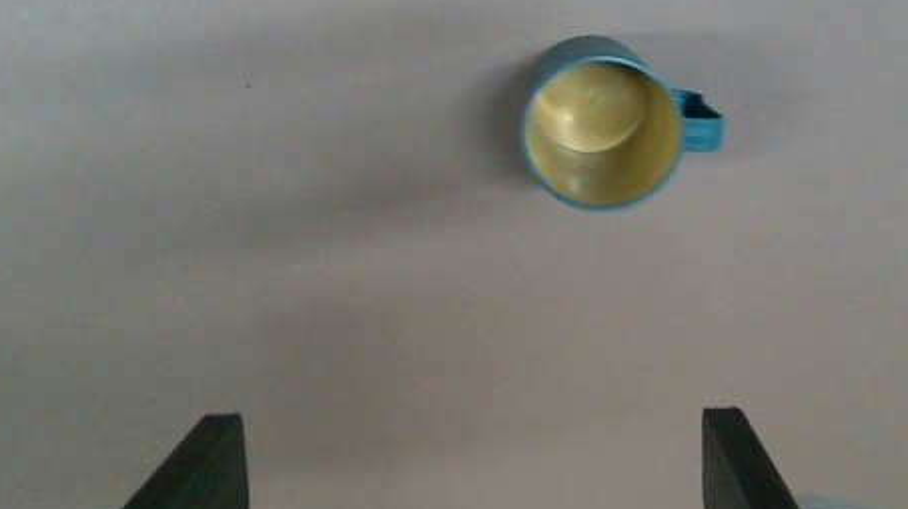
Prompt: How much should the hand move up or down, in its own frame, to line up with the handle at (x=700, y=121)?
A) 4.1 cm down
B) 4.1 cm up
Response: B

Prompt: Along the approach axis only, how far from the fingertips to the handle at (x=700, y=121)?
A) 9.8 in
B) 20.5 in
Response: A

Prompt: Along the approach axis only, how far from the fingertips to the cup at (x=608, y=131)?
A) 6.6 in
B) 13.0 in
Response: B

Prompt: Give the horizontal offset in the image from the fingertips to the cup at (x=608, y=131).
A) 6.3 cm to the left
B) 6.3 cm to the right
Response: B

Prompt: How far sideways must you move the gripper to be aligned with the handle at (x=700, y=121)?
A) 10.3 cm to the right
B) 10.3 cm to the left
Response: A

